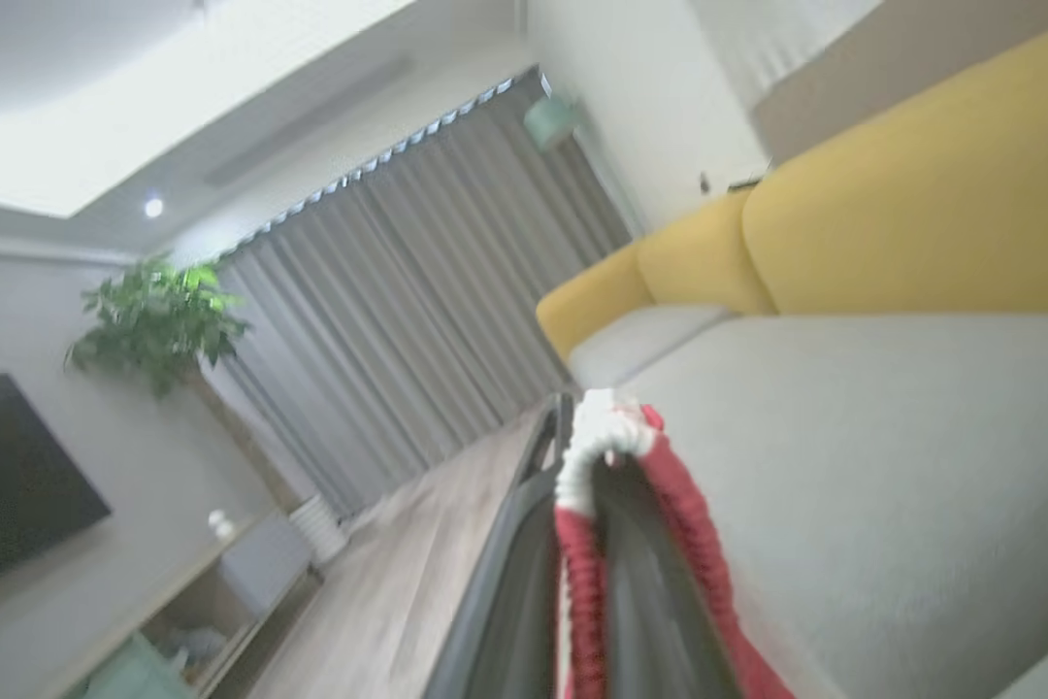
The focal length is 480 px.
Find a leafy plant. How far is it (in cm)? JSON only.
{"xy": [169, 326], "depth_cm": 238.5}
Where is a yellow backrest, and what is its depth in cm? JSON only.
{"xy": [1000, 200], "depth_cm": 68.6}
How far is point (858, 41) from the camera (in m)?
1.096
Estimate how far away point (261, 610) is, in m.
2.014
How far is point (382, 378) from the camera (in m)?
3.453
